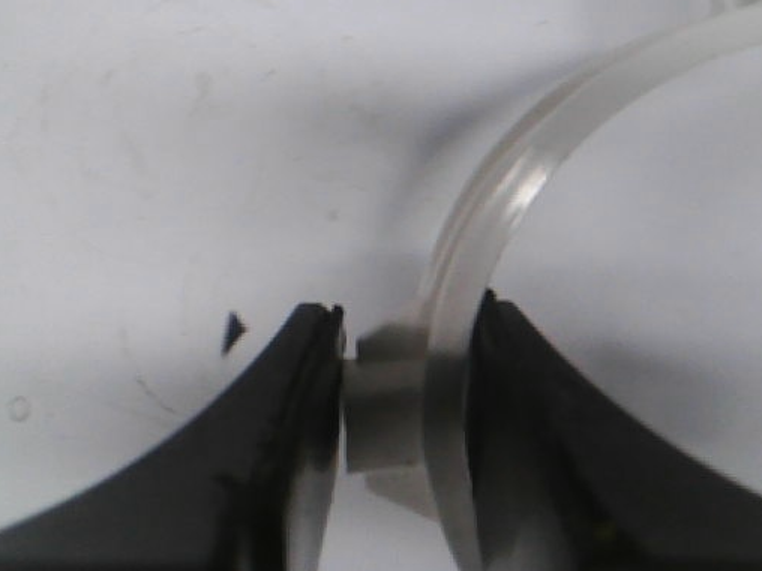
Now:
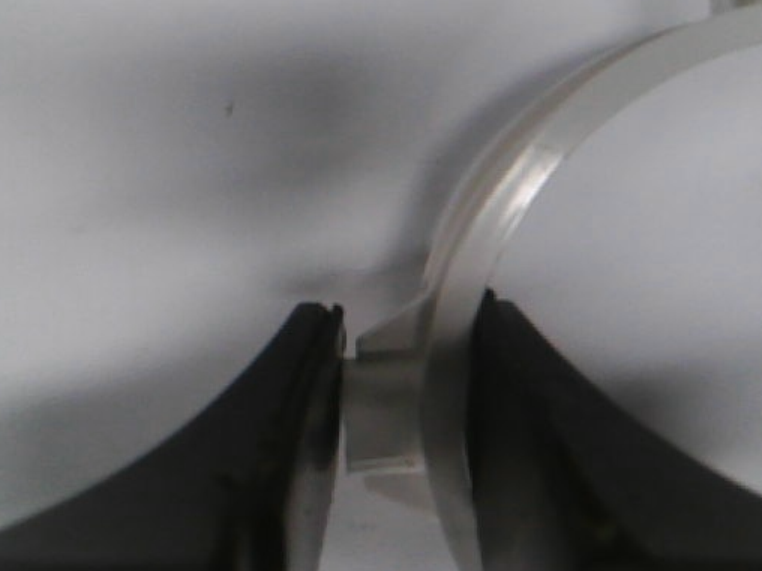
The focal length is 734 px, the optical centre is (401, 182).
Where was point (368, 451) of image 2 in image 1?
moved
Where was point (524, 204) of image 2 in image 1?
moved
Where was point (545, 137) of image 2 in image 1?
moved
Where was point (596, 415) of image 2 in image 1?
on the gripper
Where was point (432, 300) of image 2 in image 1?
moved
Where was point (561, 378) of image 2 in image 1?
on the gripper
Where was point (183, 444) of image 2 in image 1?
on the gripper
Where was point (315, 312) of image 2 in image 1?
on the gripper
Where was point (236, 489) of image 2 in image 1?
on the gripper
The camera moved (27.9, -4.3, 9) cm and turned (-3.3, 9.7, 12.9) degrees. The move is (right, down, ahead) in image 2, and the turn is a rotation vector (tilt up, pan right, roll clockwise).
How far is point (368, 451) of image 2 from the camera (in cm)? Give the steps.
In image 1: it moved, so can't triangulate
Depth by eye ≈ 11.9 cm
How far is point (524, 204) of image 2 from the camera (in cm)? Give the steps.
In image 1: it moved, so can't triangulate
Depth by eye ≈ 11.9 cm
